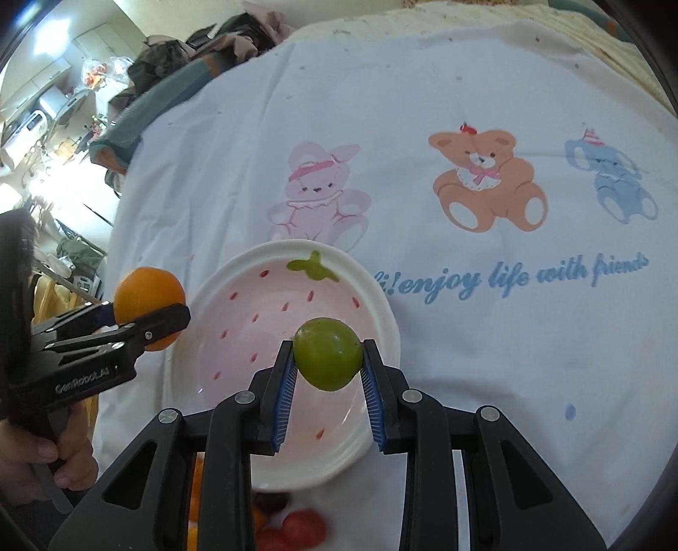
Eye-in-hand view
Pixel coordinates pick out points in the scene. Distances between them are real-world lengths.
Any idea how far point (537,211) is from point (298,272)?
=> They're about 20.9 cm apart.
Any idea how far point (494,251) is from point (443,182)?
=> They're about 7.7 cm apart.
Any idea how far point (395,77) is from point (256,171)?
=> They're about 25.6 cm apart.
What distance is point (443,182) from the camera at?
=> I'd say 19.8 cm.
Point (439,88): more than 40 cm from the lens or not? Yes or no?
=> no
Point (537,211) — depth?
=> Looks like 15.4 cm.
